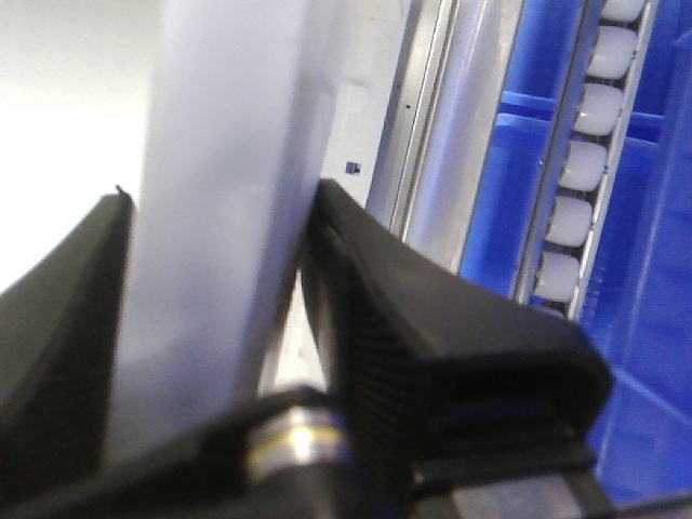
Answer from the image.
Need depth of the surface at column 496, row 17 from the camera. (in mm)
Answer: About 274mm.
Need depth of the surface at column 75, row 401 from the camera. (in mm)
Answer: About 75mm.
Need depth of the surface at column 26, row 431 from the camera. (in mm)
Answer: About 60mm.
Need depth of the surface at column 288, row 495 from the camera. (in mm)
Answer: About 51mm.
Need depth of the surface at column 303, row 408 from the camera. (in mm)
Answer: About 62mm.
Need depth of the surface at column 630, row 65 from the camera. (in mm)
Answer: About 303mm.
